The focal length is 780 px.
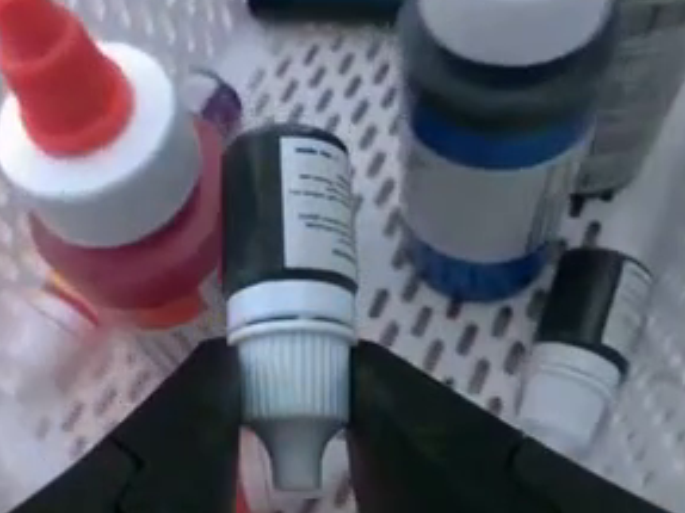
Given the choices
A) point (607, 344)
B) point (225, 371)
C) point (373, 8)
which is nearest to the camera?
point (225, 371)

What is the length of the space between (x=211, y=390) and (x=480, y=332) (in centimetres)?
10.9

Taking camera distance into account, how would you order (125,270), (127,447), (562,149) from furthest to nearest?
1. (562,149)
2. (125,270)
3. (127,447)

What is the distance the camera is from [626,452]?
0.15 m

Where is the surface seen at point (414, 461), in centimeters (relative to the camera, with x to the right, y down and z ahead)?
(0.7, 2.0, 7.8)

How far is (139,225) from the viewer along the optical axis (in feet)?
0.37

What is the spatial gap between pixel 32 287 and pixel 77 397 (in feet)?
0.10

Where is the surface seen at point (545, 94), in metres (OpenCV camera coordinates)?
(0.031, -0.025, 0.126)

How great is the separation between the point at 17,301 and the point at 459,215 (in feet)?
0.34

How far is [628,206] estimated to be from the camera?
0.641 ft

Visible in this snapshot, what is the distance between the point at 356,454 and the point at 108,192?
49mm

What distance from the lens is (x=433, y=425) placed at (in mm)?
80

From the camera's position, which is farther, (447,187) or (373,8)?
(373,8)

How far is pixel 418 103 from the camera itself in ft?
0.43

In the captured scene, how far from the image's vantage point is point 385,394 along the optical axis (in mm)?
88

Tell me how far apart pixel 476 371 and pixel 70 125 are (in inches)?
4.40

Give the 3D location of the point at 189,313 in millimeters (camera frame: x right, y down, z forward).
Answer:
(-27, 10, 135)

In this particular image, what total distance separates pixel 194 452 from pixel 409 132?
0.288 ft

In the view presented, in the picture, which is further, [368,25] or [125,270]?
[368,25]

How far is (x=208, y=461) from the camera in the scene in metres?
0.07

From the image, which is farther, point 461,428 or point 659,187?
point 659,187

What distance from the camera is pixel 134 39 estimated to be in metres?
0.19

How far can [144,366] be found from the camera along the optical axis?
0.19m
